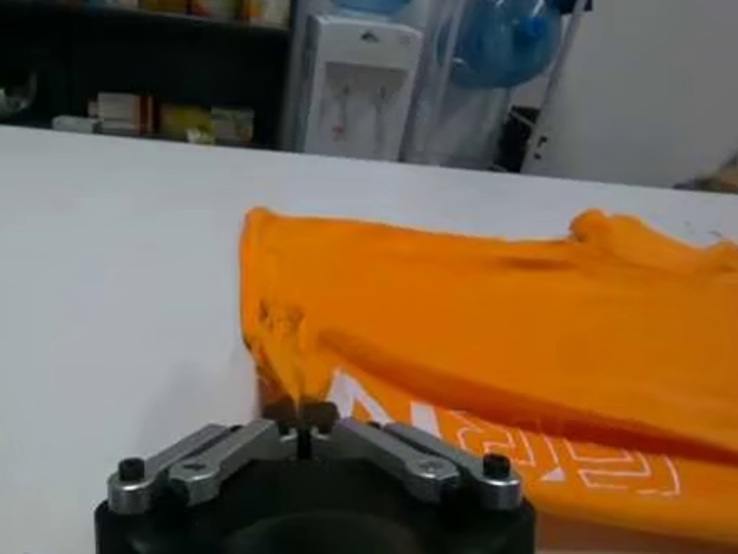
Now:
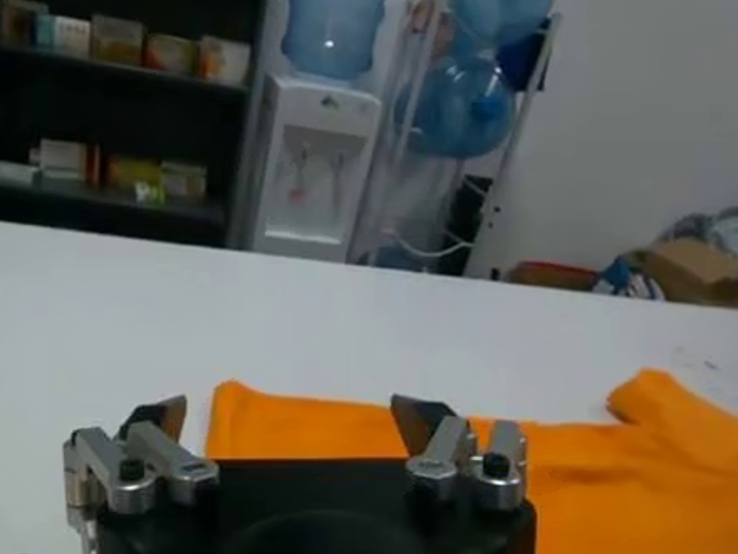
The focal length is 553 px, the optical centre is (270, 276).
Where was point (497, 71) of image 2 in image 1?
out of view
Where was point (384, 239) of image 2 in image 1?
hidden
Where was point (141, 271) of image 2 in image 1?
[194, 165]
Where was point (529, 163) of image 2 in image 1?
[580, 91]
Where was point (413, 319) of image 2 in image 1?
[431, 199]
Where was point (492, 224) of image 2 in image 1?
[539, 155]
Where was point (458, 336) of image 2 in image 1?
[471, 210]
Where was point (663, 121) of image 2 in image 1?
[730, 37]
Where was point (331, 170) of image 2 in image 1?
[373, 105]
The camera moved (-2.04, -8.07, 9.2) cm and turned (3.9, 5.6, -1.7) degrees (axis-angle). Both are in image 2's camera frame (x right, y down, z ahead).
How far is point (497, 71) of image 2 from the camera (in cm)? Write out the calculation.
In image 1: out of view, so can't triangulate
Estimated depth ≈ 160.7 cm
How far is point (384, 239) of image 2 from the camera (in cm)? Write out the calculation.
In image 1: hidden, so can't triangulate
Estimated depth ≈ 189.2 cm
